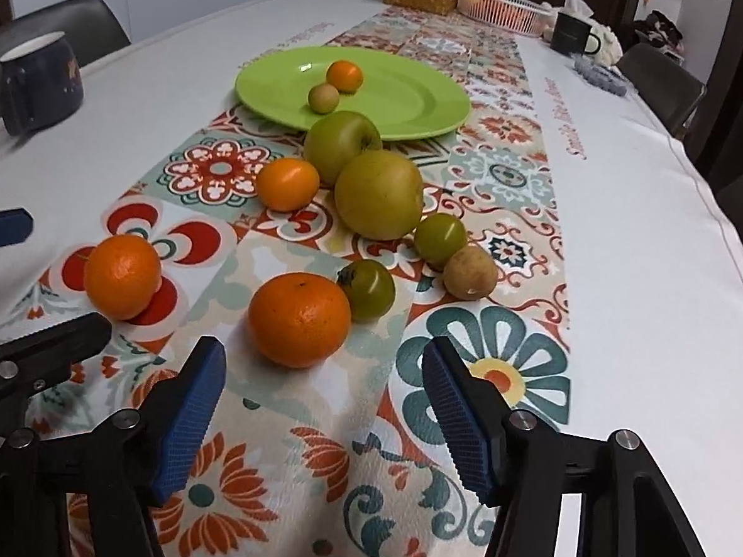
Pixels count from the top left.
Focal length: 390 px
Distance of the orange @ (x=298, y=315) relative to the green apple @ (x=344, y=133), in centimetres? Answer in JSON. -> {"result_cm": 12.6}
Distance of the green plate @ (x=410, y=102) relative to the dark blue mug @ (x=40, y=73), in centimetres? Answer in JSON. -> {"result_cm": 37.1}
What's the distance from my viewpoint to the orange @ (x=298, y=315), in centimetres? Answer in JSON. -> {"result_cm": 14.6}
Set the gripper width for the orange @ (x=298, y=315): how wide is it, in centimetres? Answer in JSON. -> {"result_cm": 4.1}
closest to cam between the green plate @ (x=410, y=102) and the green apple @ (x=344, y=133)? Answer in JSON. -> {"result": "green apple"}
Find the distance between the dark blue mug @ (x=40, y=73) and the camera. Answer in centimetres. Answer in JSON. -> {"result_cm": 27.7}
